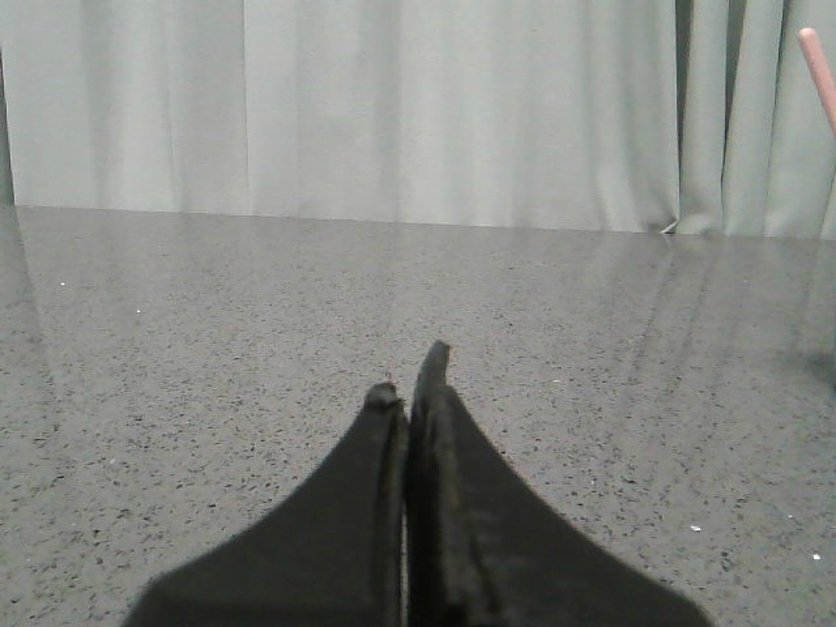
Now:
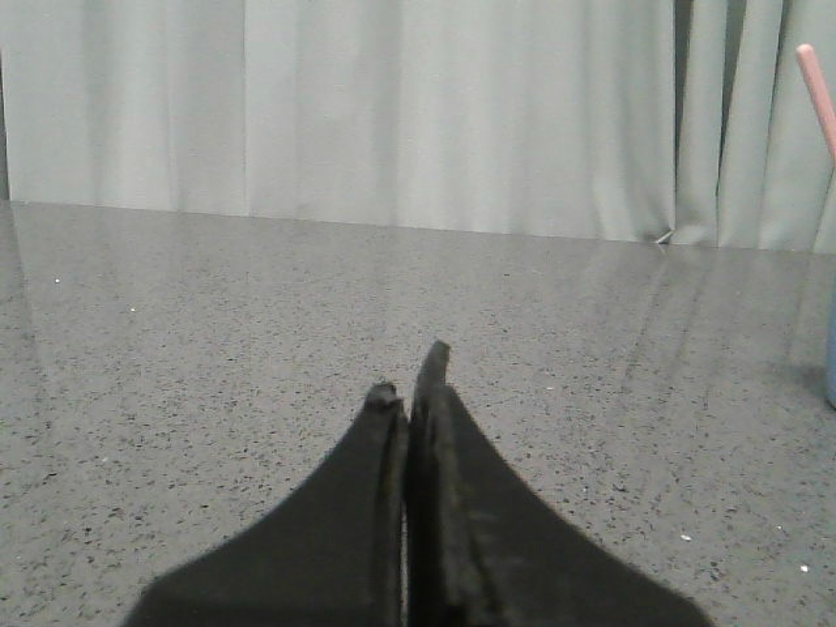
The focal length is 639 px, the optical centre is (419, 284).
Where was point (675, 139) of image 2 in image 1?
[679, 128]
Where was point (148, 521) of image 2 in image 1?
[156, 522]
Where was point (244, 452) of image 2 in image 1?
[251, 451]
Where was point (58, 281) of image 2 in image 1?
[63, 284]
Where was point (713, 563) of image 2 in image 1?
[724, 553]
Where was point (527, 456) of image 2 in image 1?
[534, 449]
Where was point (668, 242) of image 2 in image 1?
[673, 232]
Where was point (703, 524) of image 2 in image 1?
[713, 514]
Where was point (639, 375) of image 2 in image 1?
[646, 366]
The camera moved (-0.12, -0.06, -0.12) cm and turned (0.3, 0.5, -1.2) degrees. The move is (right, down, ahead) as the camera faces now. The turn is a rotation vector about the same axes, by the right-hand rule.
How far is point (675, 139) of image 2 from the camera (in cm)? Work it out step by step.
In image 1: (679, 128)
Lens distortion: small
With the camera's turn undone = (679, 128) rotated by (-0.3, -0.5, 1.2) degrees = (675, 137)
Disparity in y = 137 - 139 = -2 px, too small to triangulate
Depth by eye ≈ 75.9 cm
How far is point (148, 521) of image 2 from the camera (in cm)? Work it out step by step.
In image 1: (156, 522)
Lens distortion: small
With the camera's turn undone = (156, 522) rotated by (-0.3, -0.5, 1.2) degrees = (144, 521)
Disparity in x = 144 - 148 = -4 px, too small to triangulate
Depth by eye ≈ 25.5 cm
